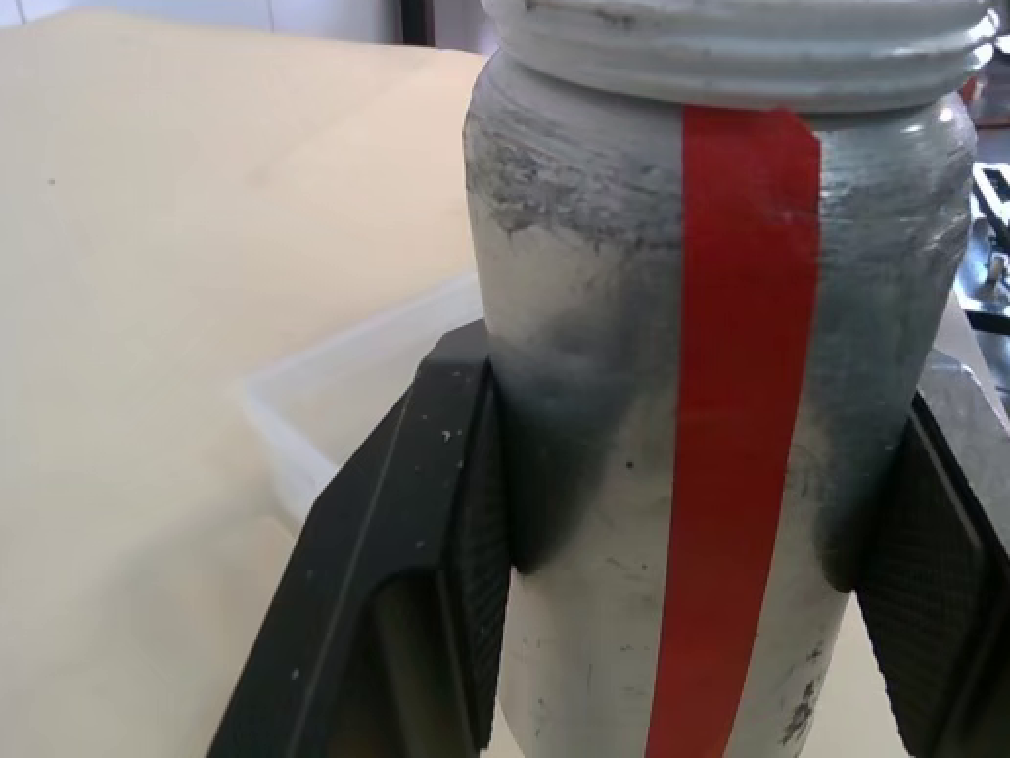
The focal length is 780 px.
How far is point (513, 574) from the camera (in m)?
0.084
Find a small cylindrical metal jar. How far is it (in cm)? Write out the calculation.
Position in the image: (682, 590)
Opposite edges: (488, 321), (918, 368)
Span in the image = sqrt((918 - 488)^2 + (368 - 321)^2) = 433 px
Real span ≈ 3.8 cm
Depth = focal length * real span / span in the image = 780 * 3.8 / 433 = 6.8 cm
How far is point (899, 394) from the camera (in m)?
0.067
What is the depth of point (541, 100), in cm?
6.1
